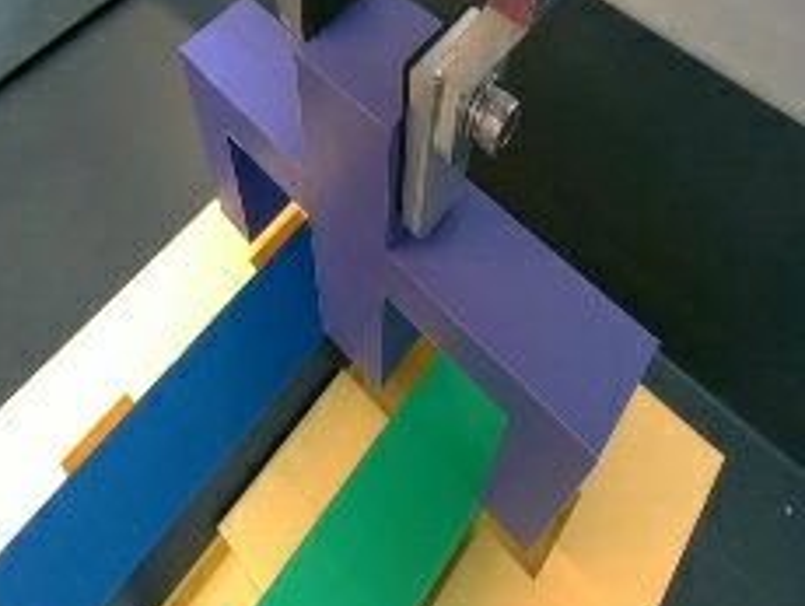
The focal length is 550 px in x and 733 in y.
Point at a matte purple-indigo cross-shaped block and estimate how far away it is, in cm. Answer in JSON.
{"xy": [320, 124], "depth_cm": 13.9}
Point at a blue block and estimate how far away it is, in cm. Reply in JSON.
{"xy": [120, 534], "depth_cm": 18.2}
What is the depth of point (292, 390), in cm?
21.2
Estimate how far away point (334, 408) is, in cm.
22.6
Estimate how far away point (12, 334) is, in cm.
31.2
